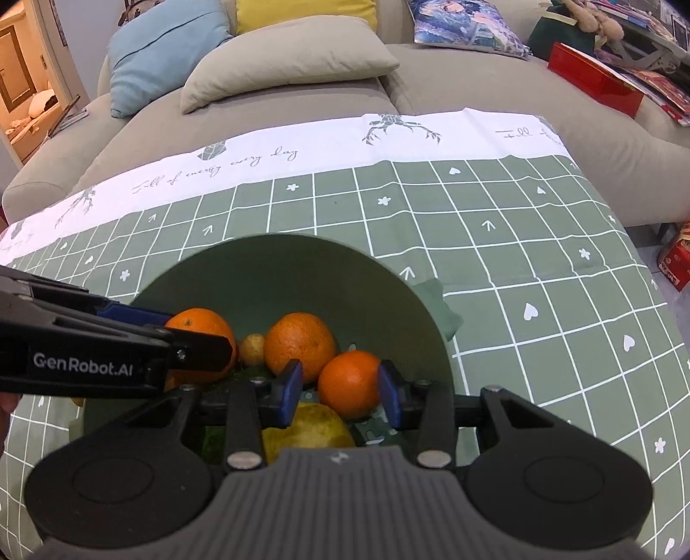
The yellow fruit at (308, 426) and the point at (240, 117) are 21.1 inches apart.
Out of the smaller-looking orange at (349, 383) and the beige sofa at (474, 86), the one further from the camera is the beige sofa.
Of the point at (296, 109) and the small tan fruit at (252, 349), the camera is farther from the point at (296, 109).
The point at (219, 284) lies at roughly 7.9 inches from the camera.
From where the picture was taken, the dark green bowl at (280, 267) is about 7.8 inches away.
